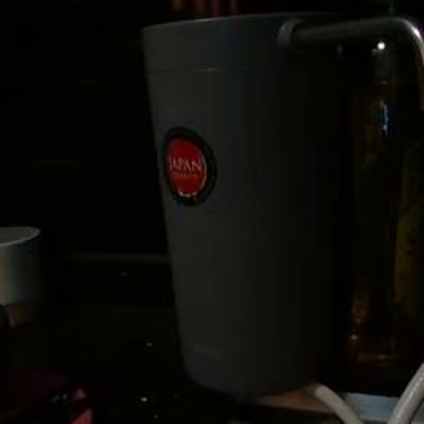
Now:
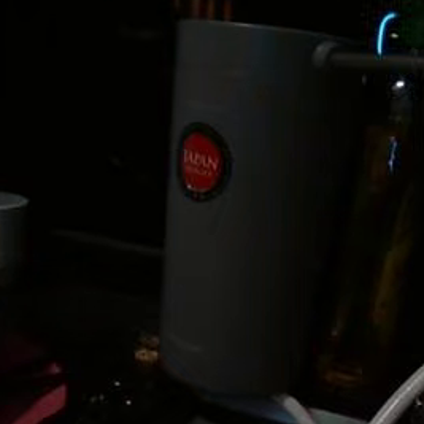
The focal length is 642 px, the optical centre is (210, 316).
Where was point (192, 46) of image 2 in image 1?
[159, 52]
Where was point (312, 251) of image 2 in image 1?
[316, 235]
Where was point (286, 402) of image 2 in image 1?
[318, 392]
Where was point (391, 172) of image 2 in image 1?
[387, 138]
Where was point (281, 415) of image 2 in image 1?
[316, 405]
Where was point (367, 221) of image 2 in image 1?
[370, 194]
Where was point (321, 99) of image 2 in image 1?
[295, 80]
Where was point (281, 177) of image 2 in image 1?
[270, 166]
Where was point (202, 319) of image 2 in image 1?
[218, 323]
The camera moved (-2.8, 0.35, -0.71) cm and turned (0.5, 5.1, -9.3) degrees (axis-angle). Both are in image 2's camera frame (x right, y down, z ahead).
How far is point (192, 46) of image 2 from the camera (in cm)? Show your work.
Match in image 1: (159, 52)
Lens distortion: small
With the camera's turn undone = (159, 52) rotated by (-0.5, -5.1, 9.3) degrees = (145, 47)
Shift in x = 145 − 192 = -47 px
Pixels from centre = 145 − 210 = -65 px
Depth = (focal length × move right − pixels from centre × move ahead) / shift = (642 × (-2.8) − (-65) × (-0.71)) / (-47) = (-1797.6 − 46.15) / (-47) = -1843.75 / (-47) = 39.2 cm
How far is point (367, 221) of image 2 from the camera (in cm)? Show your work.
Match in image 1: (370, 194)
Lens distortion: small
With the camera's turn undone = (370, 194) rotated by (-0.5, -5.1, 9.3) degrees = (327, 224)
Shift in x = 327 − 367 = -40 px
Pixels from centre = 327 − 210 = 117 px
Depth = (focal length × move right − pixels from centre × move ahead) / shift = (642 × (-2.8) − 117 × (-0.71)) / (-40) = (-1797.6 − (-83.07)) / (-40) = -1714.53 / (-40) = 42.9 cm
